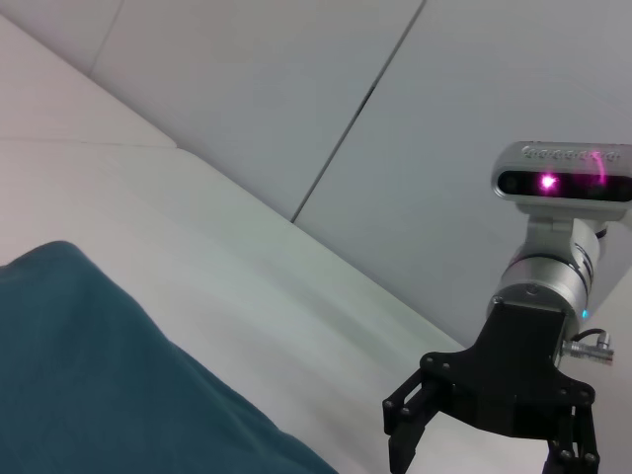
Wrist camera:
Operator: So which is further, the point at (x=408, y=56) or the point at (x=355, y=344)? Answer in a sentence.
Robot: Of the point at (x=408, y=56) and the point at (x=355, y=344), the more distant from the viewpoint is the point at (x=408, y=56).
Operator: what is distance of the point at (x=488, y=270) to the camera
Answer in a sentence.
Robot: The estimated depth of the point at (x=488, y=270) from the camera is 79.0 cm.
Operator: How far is the point at (x=450, y=53) from where the picture was taken? Answer in a sentence.
Robot: The camera is separated from the point at (x=450, y=53) by 76.9 cm.
Operator: Find out if the point at (x=480, y=19) is farther than 48 cm from the camera
Answer yes or no.
Robot: Yes
Operator: The point at (x=248, y=57) — depth? Answer in a sentence.
Robot: Along the camera's viewing axis, the point at (x=248, y=57) is 84.3 cm out.
Operator: Depth of the point at (x=444, y=273) from the viewer? Answer in a sentence.
Robot: The distance between the lens and the point at (x=444, y=273) is 80.6 cm.
